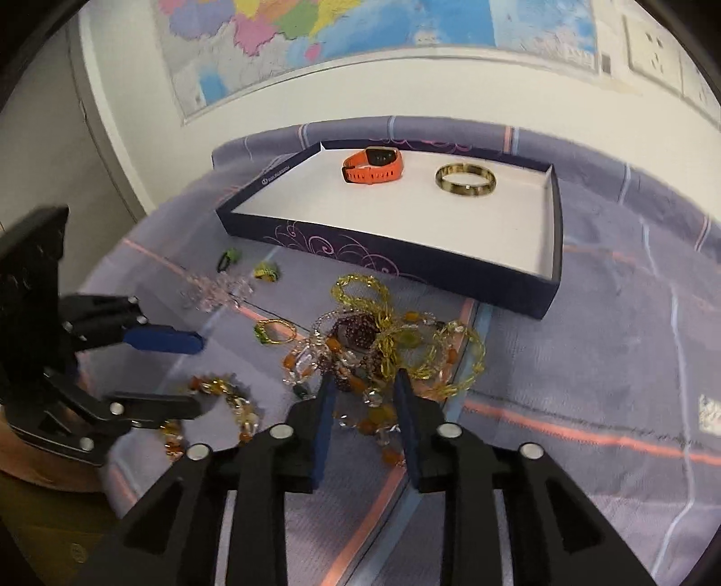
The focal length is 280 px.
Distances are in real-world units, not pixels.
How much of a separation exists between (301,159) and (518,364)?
33.8 cm

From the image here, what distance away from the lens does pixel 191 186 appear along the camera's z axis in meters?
0.433

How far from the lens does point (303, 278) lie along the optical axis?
0.642ft

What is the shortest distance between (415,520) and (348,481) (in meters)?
0.035

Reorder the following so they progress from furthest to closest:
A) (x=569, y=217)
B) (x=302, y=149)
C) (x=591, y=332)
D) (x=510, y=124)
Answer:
(x=302, y=149) > (x=510, y=124) > (x=569, y=217) > (x=591, y=332)

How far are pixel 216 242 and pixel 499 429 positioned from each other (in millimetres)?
298

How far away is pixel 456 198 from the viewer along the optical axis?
22.8 cm

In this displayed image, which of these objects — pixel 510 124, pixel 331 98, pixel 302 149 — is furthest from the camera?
pixel 302 149

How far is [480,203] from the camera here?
217 mm

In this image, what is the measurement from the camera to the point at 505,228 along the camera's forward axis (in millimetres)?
192

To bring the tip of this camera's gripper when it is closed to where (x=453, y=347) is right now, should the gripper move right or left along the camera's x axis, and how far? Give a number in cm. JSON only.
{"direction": "right", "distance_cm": 4.6}

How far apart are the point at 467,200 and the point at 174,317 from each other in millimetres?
277

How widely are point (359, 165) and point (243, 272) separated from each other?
0.192 meters

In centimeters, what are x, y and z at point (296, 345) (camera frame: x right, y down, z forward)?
(-3.8, 1.9, 15.8)

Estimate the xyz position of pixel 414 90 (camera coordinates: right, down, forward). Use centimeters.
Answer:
(7.4, -31.0, 29.0)

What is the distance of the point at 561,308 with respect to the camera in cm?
13.8

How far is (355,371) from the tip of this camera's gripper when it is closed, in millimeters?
11

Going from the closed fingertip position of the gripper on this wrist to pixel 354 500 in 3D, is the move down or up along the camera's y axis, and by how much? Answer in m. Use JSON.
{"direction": "down", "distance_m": 0.044}

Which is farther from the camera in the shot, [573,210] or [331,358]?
[573,210]

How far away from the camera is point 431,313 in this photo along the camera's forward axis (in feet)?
0.511

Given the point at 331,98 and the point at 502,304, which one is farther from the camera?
the point at 331,98

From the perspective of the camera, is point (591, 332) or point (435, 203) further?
point (435, 203)

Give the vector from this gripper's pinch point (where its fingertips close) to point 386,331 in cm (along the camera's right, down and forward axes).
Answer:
(1.1, -2.6, 1.2)

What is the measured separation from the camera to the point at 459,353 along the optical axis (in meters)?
0.136

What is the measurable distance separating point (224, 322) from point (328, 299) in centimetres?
8.0

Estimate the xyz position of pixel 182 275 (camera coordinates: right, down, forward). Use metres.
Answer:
(-0.182, -0.037, 0.236)

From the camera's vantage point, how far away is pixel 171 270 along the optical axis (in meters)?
0.248
